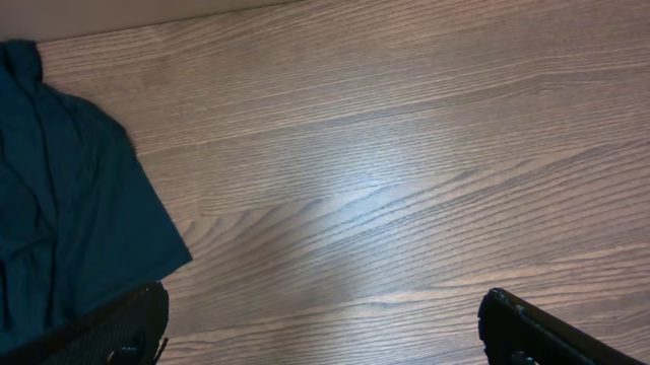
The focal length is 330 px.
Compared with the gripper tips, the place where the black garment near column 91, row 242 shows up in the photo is higher.
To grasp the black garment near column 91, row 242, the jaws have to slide left.
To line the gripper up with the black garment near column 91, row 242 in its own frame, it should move 261 mm left and 148 mm down.
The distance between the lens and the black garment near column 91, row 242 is 365 mm.
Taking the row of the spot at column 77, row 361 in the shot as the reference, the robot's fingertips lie above it.
